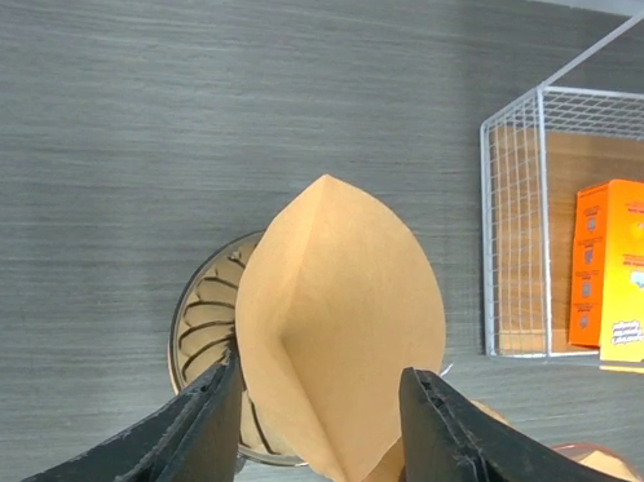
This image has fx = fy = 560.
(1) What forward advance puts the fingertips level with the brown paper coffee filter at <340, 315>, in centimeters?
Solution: around 5.1 cm
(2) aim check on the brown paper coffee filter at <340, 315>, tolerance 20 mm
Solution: no
